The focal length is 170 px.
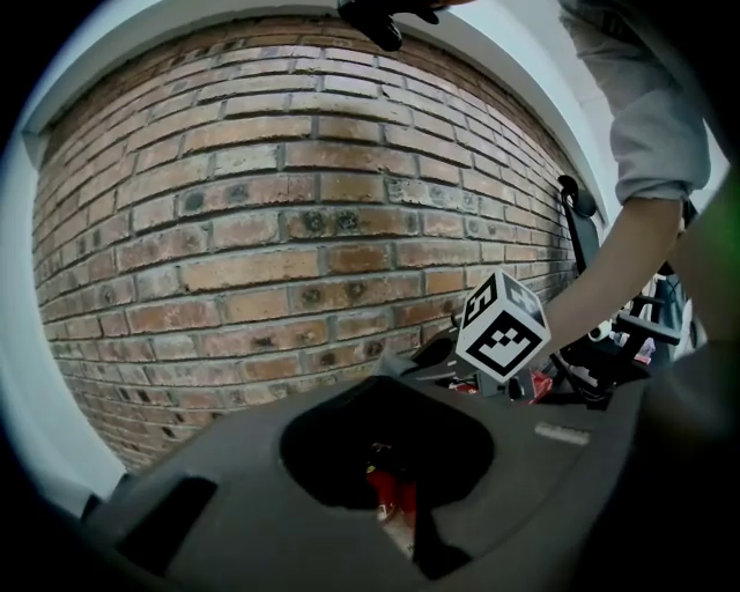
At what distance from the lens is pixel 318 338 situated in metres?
0.296

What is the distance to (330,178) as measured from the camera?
0.251 metres

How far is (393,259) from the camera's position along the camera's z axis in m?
0.317

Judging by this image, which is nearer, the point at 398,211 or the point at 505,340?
the point at 505,340

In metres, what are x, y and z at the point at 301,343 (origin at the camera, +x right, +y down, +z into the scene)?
(-0.126, 0.088, 0.287)

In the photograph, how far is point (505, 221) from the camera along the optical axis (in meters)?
0.408

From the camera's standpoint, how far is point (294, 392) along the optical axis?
30.0cm

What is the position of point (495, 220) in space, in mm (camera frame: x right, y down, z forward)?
(327, -198, 392)

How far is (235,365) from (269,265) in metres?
0.195

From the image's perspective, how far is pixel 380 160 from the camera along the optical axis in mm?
271

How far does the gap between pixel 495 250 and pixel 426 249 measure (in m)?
0.239

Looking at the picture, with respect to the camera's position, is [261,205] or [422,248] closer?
[261,205]

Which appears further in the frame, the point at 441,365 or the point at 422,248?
the point at 422,248

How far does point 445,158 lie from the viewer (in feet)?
1.022

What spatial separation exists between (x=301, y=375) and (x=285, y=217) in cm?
27.8

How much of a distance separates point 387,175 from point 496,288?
0.268m

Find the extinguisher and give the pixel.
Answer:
(391, 494)

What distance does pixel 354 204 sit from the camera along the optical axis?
0.895 feet
